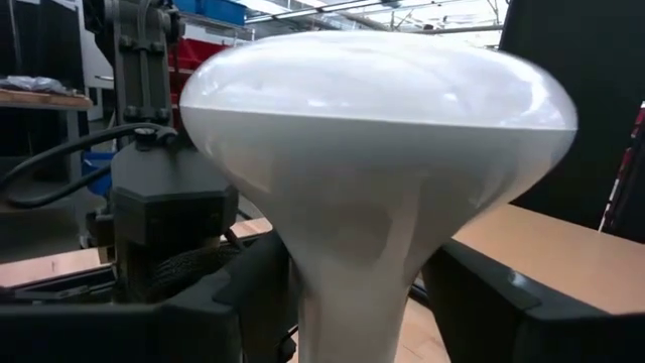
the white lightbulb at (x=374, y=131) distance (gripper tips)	0.056 meters
